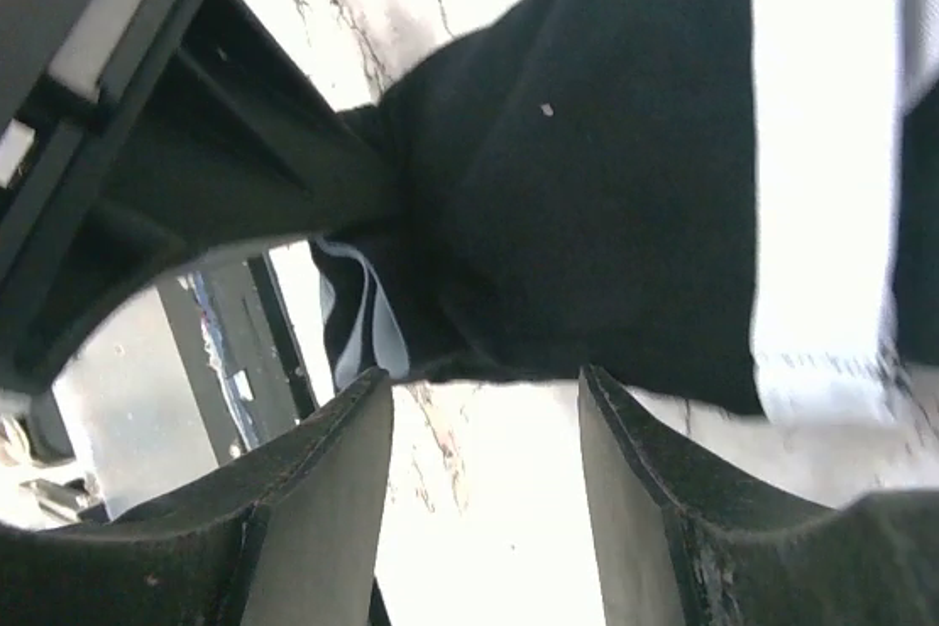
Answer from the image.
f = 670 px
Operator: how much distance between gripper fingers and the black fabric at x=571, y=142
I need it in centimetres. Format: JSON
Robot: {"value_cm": 5.6}
